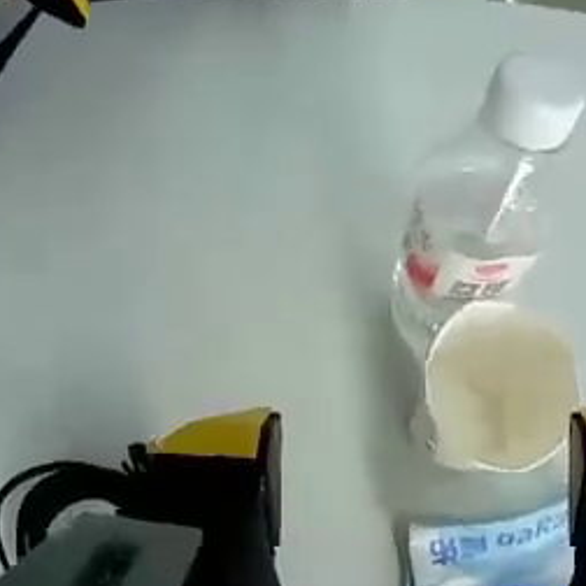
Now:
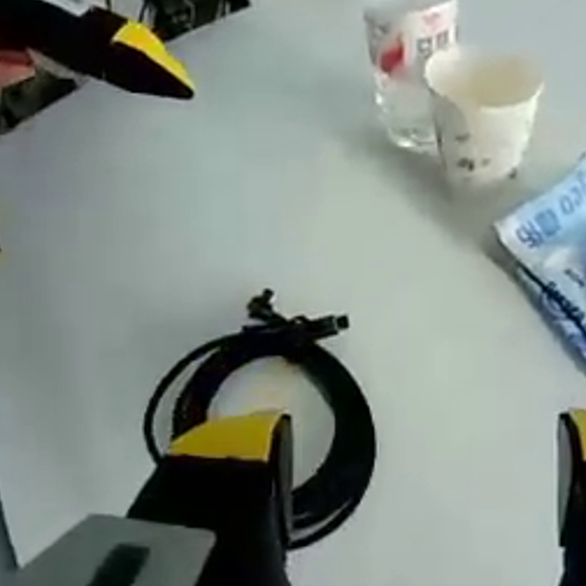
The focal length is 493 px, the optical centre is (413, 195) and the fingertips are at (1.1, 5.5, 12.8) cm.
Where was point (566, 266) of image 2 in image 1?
out of view
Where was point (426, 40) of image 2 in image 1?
[470, 286]
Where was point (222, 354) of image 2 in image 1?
[59, 479]
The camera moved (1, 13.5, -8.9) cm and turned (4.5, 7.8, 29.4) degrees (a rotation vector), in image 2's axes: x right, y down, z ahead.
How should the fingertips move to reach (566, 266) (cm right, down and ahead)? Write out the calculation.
Same point in image 1: out of view, so can't triangulate
Estimated depth ≈ 25.2 cm
Right of the camera ≈ 8.1 cm
Down from the camera ≈ 3.8 cm
Offset = (right, down, depth) − fingertips = (8.1, 3.8, 25.2) − (1.1, 5.5, 12.8) = (7.0, -1.7, 12.4) cm
If I closed now, would that point be between the fingertips? no
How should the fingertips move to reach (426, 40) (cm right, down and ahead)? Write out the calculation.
Same point in image 1: (470, 286)
Lens distortion: small
With the camera's turn undone = (470, 286) rotated by (-4.5, -7.8, -29.4) degrees = (453, 300)
Disparity in y = 300 − 40 = 260 px
Pixels from centre = 300 − 195 = 105 px
Depth = (focal length × move down − pixels from centre × move ahead) / disparity = (493 × 13.5 − 105 × (-8.9)) / 260 = (6655.5 − (-934.5)) / 260 = 7590 / 260 = 29.2 cm
Right of the camera ≈ 0.8 cm
Down from the camera ≈ -9.5 cm
Offset = (right, down, depth) − fingertips = (0.8, -9.5, 29.2) − (1.1, 5.5, 12.8) = (-0.3, -15.0, 16.4) cm
If I closed now, would that point be between the fingertips? no
